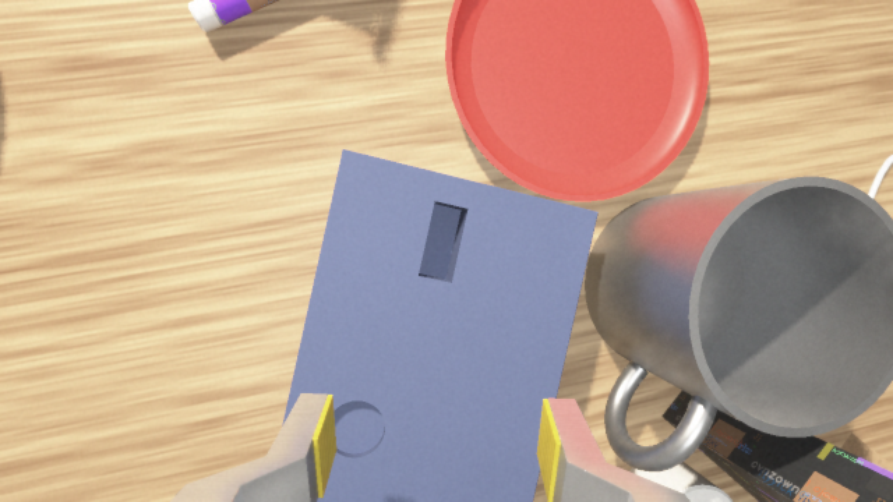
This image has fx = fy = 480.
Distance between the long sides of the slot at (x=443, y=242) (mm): 15
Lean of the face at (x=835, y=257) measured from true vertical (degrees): 1
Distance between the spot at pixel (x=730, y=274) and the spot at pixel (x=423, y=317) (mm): 177
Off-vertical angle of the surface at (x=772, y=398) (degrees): 1
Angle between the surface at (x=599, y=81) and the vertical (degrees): 90
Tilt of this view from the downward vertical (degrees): 10
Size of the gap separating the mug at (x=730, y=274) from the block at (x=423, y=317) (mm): 16
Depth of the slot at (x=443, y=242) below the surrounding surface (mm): 16
